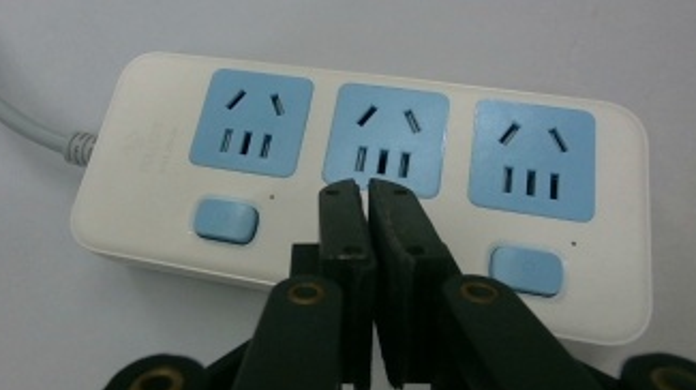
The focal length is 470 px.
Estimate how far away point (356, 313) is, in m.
0.076
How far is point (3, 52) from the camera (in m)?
0.201
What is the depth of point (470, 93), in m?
0.142
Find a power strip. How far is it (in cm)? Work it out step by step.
Location: (232, 133)
Endpoints: (100, 139), (647, 230)
Size in the image = √((647 − 100)² + (230 − 139)²) = 555 px
Real size ≈ 16.3 cm
Depth = focal length × real size / size in the image = 470 × 16.3 / 555 = 13.8 cm
